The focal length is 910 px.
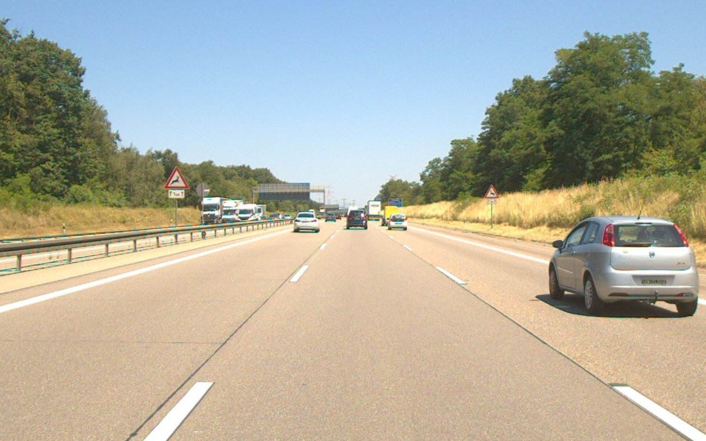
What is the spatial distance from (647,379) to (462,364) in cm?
180

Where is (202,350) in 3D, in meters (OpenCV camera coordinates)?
(-1.63, 1.35, 9.96)

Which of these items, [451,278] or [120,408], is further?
[451,278]

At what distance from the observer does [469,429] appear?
6396mm

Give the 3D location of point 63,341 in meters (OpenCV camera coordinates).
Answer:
(-3.33, 1.32, 10.58)

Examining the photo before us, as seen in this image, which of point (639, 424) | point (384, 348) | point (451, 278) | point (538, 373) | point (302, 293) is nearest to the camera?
point (639, 424)

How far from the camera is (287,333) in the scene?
37.3ft

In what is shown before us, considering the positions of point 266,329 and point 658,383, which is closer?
point 658,383

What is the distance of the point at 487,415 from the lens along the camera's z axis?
6839mm

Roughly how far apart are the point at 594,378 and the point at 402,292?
8.96m

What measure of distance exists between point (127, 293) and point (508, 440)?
11.8 m

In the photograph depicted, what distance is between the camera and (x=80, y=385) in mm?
7966

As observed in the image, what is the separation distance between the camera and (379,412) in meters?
6.98

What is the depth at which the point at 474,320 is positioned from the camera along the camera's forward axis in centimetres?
1298

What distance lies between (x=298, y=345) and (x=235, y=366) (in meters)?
1.46

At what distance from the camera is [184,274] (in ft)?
71.1

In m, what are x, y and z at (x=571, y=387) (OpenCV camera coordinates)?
(1.90, 1.39, 7.89)

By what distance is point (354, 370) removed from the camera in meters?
8.73

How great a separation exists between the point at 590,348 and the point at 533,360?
3.90ft

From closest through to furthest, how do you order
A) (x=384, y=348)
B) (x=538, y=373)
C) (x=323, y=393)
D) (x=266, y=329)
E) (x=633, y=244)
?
(x=323, y=393) < (x=538, y=373) < (x=384, y=348) < (x=266, y=329) < (x=633, y=244)

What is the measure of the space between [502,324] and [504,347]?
2.19 m

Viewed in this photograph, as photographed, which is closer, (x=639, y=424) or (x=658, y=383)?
(x=639, y=424)

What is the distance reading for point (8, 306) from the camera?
14.2 meters
